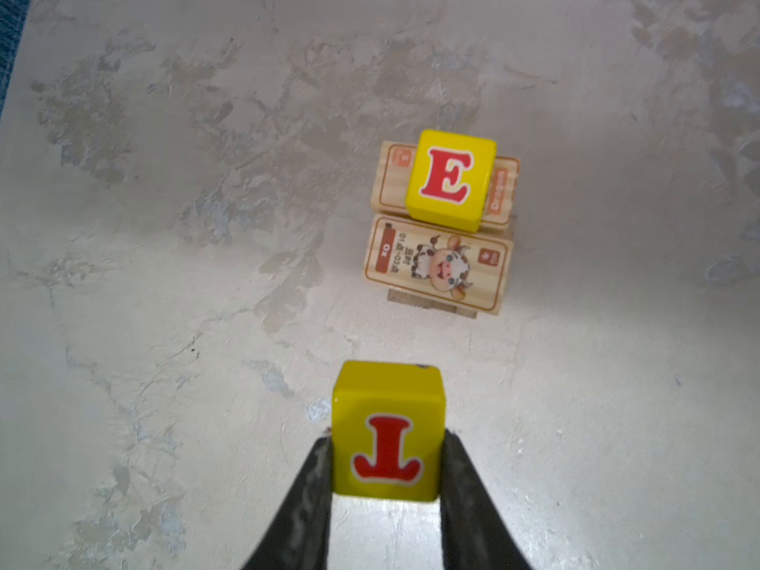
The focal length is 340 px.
**Question:** In this picture, how far from the camera is the yellow lettered block near (389, 399)?
(a) 6.9 inches
(b) 3.5 inches
**Answer:** b

**Question:** I'd like to know the width of the yellow lettered block near (389, 399).
(a) 0.6 inches
(b) 1.1 inches
**Answer:** b

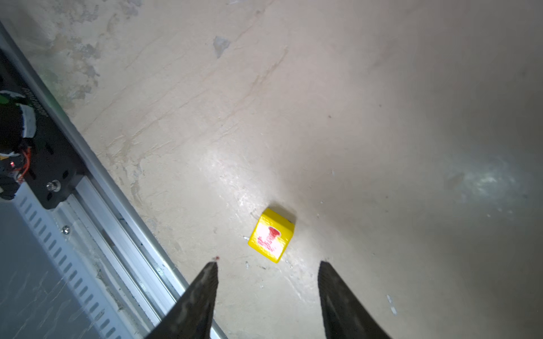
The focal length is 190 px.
**Question:** In this picture, how far from the camera is the yellow block near (272, 234)?
(a) 49.7 inches
(b) 24.5 inches
(c) 12.1 inches
(d) 6.0 inches
**Answer:** d

**Question:** I'd like to know the width of the yellow block near (272, 234).
(a) 0.6 inches
(b) 1.1 inches
**Answer:** b

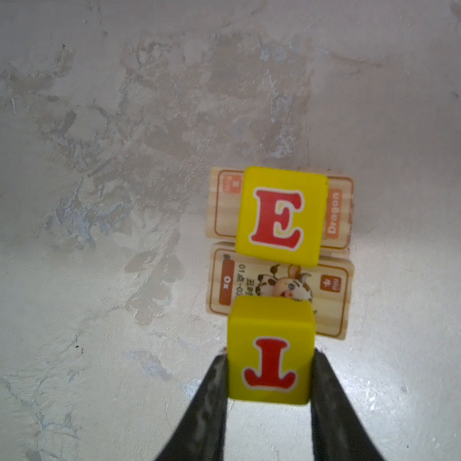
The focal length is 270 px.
**Question:** In this picture, how far from the camera is the yellow lettered block near (271, 324)?
(a) 10.1 inches
(b) 3.4 inches
(c) 7.1 inches
(d) 4.9 inches
**Answer:** b

